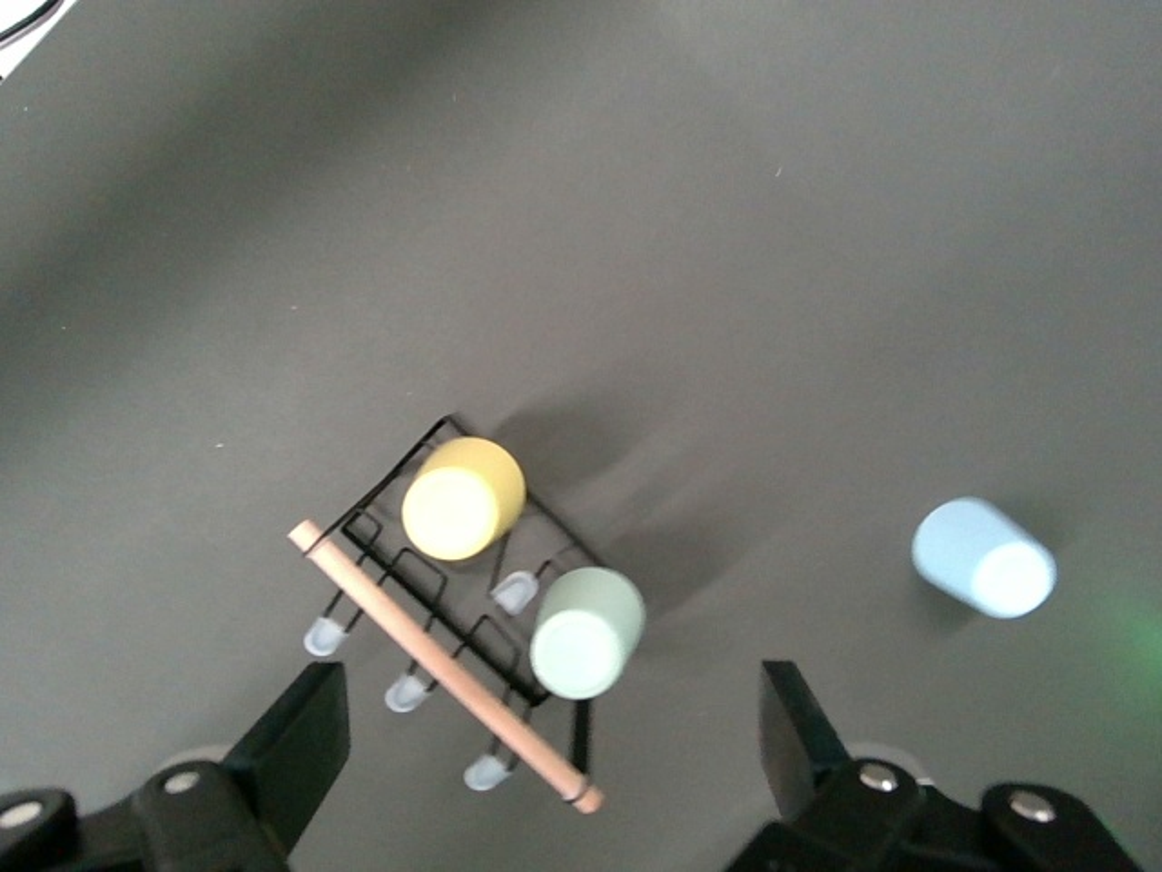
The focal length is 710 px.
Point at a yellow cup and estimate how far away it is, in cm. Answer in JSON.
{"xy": [462, 500], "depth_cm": 41.9}
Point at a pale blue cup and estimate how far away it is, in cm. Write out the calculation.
Location: (983, 558)
Endpoints: (957, 600), (1011, 519)
Apparent size = sqrt((1011 - 957)**2 + (600 - 519)**2) = 97 px
Actual size ~ 7.3 cm
Distance from the camera = focal length * actual size / apparent size = 710 * 7.3 / 97 = 53.4 cm
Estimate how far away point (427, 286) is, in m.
0.544
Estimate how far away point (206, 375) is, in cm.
55.6
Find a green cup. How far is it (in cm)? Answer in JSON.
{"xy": [585, 633], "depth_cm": 43.0}
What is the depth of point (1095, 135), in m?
0.524
